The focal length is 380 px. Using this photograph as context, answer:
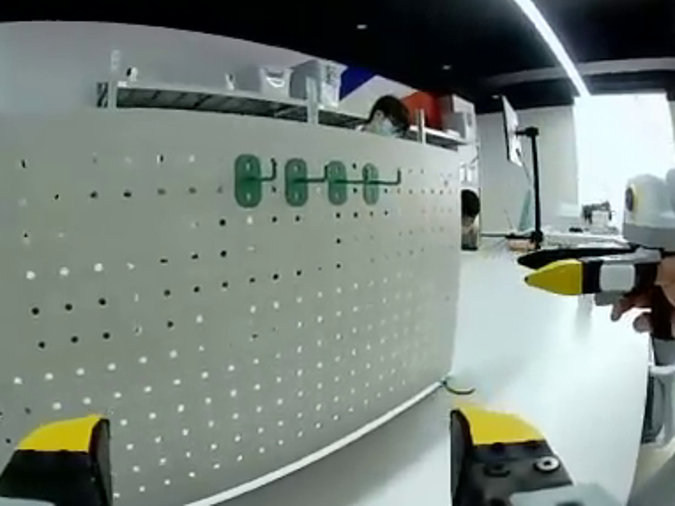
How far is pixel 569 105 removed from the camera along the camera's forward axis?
4651 millimetres

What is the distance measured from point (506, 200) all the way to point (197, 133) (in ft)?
17.945

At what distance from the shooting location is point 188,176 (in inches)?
10.52

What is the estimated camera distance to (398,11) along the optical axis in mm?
2893

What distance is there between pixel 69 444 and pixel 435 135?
429.7 cm

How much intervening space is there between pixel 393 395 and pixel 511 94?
5.704 m

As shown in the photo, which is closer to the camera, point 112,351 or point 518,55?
point 112,351

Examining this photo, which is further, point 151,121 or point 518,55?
point 518,55

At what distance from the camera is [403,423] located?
47.6cm

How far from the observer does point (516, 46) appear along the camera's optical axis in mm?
3580

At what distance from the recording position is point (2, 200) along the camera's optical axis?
171 millimetres

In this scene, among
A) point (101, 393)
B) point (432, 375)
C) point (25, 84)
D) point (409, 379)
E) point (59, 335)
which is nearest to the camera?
point (59, 335)

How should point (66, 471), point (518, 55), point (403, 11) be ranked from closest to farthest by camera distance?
1. point (66, 471)
2. point (403, 11)
3. point (518, 55)

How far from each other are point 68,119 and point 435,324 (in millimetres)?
520

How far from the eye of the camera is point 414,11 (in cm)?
289.7

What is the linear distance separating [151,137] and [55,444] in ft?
0.758

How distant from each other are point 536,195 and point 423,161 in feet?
6.454

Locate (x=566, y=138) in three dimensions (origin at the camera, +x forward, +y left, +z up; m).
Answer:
(4.745, -3.561, 1.662)

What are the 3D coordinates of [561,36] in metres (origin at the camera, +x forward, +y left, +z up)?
(3.178, -2.676, 2.379)

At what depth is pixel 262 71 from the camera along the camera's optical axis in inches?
97.93

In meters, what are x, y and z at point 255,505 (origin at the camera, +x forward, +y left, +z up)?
(0.314, 0.073, -0.259)

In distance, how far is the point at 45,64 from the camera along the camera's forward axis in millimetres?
1758
